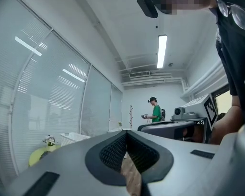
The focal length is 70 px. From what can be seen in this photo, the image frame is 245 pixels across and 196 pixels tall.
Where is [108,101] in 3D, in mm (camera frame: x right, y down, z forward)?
(-433, 117, 2159)

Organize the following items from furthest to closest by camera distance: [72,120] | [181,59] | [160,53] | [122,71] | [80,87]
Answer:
[122,71], [181,59], [160,53], [80,87], [72,120]

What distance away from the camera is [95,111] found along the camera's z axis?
63.63 inches

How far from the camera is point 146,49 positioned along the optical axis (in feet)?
6.759

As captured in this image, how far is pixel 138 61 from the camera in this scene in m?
2.634

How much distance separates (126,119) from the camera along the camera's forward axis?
10.191ft

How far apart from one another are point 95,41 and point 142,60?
180.7cm

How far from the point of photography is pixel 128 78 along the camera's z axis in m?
3.398

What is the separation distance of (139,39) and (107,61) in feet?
3.977

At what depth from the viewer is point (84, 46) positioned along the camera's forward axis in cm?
125.1

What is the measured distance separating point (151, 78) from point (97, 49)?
2.248 meters

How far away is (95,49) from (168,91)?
125.93 inches

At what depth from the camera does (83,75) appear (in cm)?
132.6

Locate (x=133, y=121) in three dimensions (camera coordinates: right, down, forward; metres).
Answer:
(0.467, 1.015, 3.015)

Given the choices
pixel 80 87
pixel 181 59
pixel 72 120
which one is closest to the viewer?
pixel 72 120

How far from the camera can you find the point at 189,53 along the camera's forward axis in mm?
1756

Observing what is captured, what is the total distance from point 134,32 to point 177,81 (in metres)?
2.569

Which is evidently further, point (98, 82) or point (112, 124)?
point (112, 124)

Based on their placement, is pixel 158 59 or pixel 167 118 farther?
pixel 167 118

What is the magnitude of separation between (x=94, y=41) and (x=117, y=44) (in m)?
0.724

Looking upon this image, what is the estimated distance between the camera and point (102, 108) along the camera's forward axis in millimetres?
1870

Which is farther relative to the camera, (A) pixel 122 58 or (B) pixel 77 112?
(A) pixel 122 58

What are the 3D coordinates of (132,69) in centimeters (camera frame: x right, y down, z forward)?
(42.6, -130.1, 310.0)
